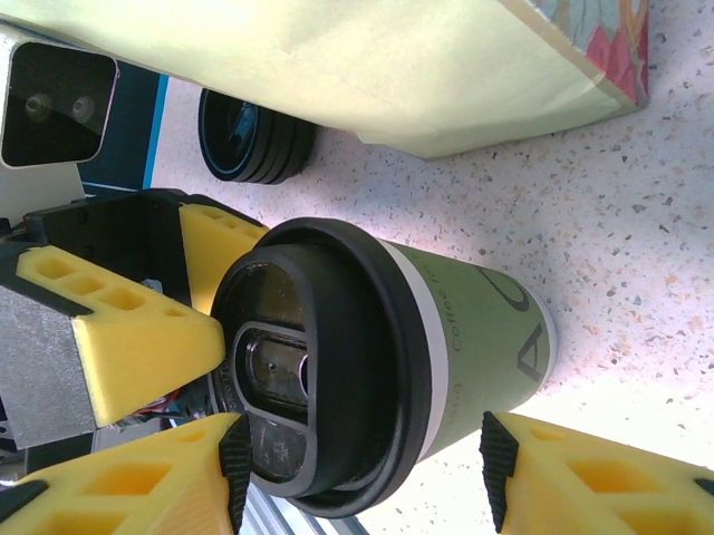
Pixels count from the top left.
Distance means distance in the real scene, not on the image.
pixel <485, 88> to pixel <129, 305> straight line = 13 cm
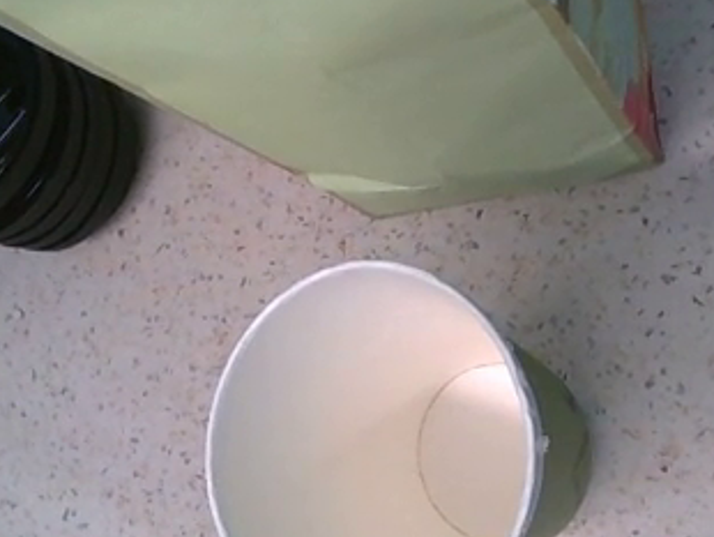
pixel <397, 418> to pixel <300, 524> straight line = 7 cm
